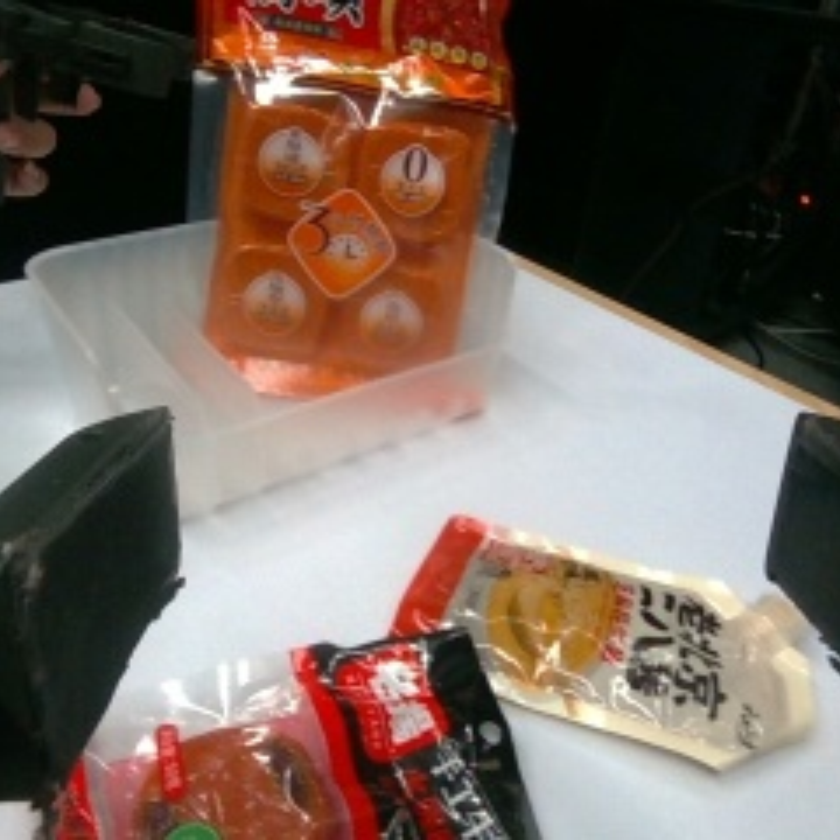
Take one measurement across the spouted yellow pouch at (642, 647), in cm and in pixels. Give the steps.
Actual span ≈ 16.1 cm
Edge pixels: (417, 573), (813, 703)
Span in the image = √((813 - 417)² + (703 - 573)²) = 417 px
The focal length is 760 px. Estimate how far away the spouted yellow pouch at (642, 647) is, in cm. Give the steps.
Distance = focal length × actual span / span in the image = 760 × 16.1 / 417 = 29.3 cm
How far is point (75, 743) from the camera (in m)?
0.074
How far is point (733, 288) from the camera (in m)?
1.856
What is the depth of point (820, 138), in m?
1.810
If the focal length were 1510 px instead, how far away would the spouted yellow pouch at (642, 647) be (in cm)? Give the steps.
Distance = focal length × actual span / span in the image = 1510 × 16.1 / 417 = 58.3 cm
